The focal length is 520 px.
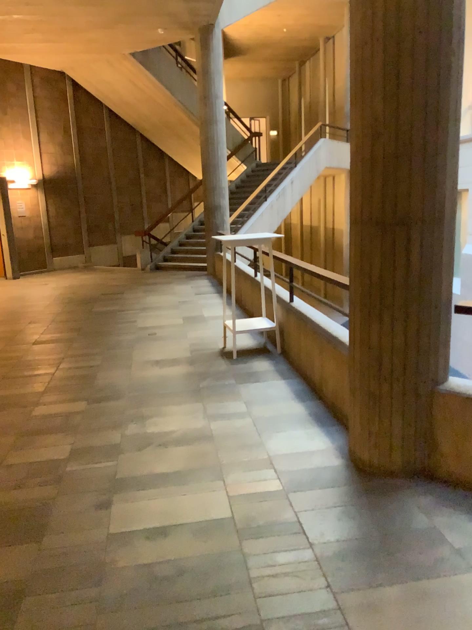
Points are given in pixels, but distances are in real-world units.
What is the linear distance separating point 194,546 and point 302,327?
94.8 inches

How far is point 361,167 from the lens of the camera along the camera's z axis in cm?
264

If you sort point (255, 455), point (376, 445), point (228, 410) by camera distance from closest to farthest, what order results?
point (376, 445)
point (255, 455)
point (228, 410)

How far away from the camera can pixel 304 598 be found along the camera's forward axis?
2.01 metres

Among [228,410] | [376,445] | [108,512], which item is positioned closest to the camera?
[108,512]

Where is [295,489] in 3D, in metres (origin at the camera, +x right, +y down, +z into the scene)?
(0.32, 0.96, 2.76)

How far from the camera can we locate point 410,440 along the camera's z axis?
2.80 metres

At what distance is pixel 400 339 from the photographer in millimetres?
2695

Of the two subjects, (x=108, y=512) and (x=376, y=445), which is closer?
(x=108, y=512)

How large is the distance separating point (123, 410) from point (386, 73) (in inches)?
111

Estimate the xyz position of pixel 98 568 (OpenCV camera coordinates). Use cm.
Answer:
(-58, 111, 221)

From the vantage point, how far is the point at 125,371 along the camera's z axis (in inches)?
187

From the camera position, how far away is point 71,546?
7.75ft

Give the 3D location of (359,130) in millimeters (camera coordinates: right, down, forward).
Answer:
(624, -893, 2615)

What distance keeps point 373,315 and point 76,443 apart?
2066mm

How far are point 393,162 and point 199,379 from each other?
2.63 meters

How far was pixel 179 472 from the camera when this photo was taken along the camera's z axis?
2982 millimetres

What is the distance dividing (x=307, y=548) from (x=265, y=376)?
232cm

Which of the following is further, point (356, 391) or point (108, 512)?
point (356, 391)

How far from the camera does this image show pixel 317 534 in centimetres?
238

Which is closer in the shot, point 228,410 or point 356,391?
point 356,391

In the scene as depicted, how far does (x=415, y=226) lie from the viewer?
8.43ft

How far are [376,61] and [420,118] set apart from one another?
35cm
